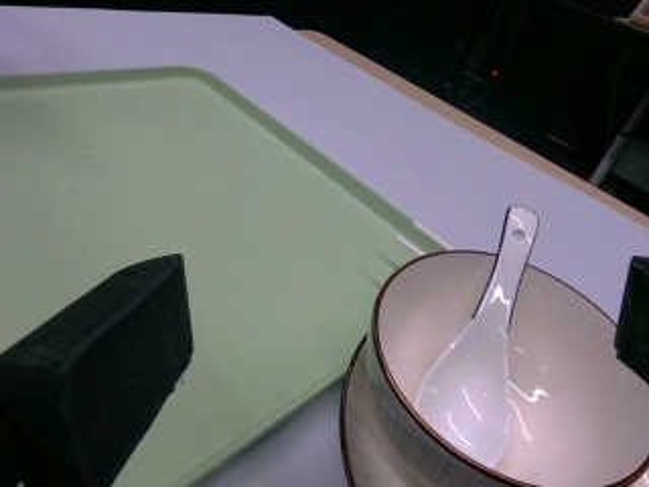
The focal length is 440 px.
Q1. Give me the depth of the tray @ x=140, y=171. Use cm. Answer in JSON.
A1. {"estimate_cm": 33.5}

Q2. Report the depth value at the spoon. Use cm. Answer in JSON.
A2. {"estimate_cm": 19.7}

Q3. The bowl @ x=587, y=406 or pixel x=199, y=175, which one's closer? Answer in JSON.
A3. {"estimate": "bowl @ x=587, y=406"}

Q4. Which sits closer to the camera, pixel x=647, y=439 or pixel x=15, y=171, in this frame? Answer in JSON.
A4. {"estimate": "pixel x=647, y=439"}

